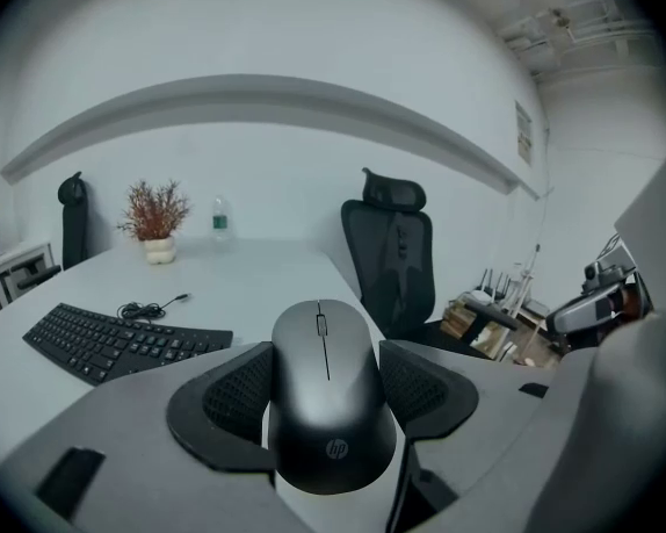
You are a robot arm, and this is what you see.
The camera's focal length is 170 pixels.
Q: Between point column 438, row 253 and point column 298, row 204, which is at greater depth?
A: point column 438, row 253
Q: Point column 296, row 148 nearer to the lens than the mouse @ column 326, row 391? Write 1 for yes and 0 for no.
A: 0
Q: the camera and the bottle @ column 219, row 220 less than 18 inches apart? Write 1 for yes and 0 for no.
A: 0
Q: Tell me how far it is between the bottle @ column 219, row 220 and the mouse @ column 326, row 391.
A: roughly 33.3 inches
